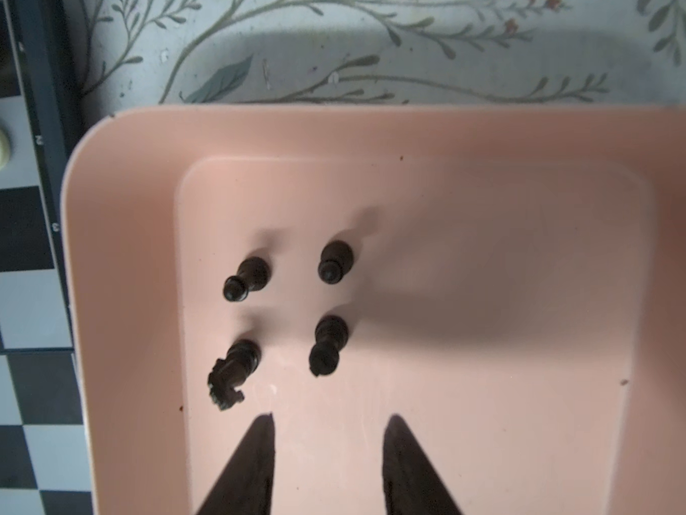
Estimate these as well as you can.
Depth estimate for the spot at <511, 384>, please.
13.0cm
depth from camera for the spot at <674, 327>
11.3cm
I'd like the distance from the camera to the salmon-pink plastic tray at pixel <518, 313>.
12.4cm
